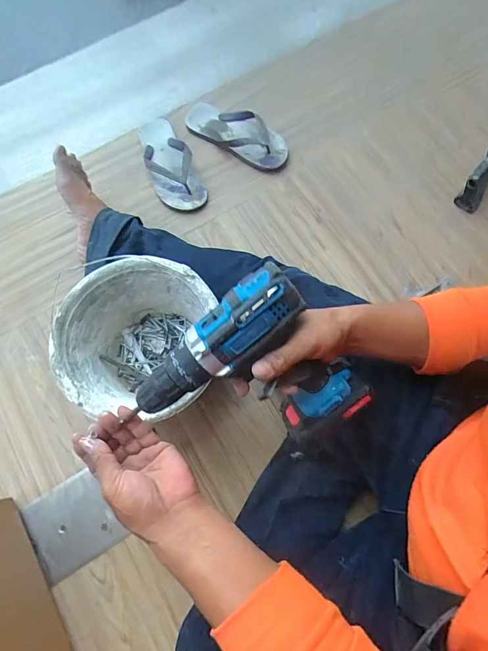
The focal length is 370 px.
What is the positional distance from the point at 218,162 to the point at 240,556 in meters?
0.720

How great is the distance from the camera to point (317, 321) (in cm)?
37.8

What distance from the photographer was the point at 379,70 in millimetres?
853

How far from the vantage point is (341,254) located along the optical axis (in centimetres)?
73.1

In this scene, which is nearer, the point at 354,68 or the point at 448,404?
the point at 448,404

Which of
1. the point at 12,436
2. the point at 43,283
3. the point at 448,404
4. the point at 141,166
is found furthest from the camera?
the point at 141,166

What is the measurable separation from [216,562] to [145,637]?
348 millimetres

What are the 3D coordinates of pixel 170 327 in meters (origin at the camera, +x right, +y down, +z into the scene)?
(-0.135, 0.003, 0.676)

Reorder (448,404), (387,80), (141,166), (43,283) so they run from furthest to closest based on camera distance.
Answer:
1. (387,80)
2. (141,166)
3. (43,283)
4. (448,404)

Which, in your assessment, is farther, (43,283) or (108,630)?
(43,283)

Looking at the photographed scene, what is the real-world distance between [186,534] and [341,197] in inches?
26.05

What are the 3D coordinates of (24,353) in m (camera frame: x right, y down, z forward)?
(-0.405, 0.052, 0.684)

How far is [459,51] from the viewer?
888 millimetres

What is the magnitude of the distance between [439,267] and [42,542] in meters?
0.840

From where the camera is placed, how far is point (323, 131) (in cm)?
82.7

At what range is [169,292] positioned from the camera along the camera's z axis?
624 millimetres

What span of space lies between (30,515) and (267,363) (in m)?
0.511

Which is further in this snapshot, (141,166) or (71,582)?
(141,166)

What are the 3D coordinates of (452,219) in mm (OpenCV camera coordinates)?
(418, -211, 743)

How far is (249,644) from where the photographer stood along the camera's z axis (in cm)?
29.7

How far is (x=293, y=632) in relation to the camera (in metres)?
0.301

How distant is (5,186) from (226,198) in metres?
0.491

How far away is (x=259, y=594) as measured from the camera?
1.045 feet
